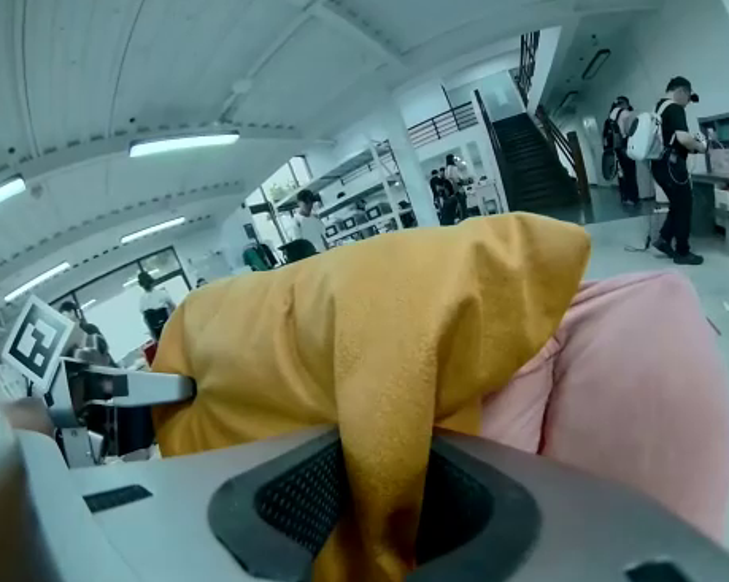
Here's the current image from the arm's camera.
If I'm looking through this camera, how far away is the surface at (x=491, y=113) in cm? Round it. Just the number. -> 630
Guess how far the surface at (x=243, y=168) is from the lens. In cm, please. Round it. Just the number. -> 383
Next: the surface at (x=359, y=219) or the surface at (x=437, y=132), which is closer to the camera? -> surface at (x=359, y=219)
Depth estimate for the surface at (x=432, y=164), please. In cm, please. Round it. Just the number. -> 752
Quick one: depth of the surface at (x=285, y=114) in cm? Round it. Just the number. -> 280
how far the surface at (x=437, y=132) from the surface at (x=491, y=113)
In cm, please. Round it. Just the number. -> 196
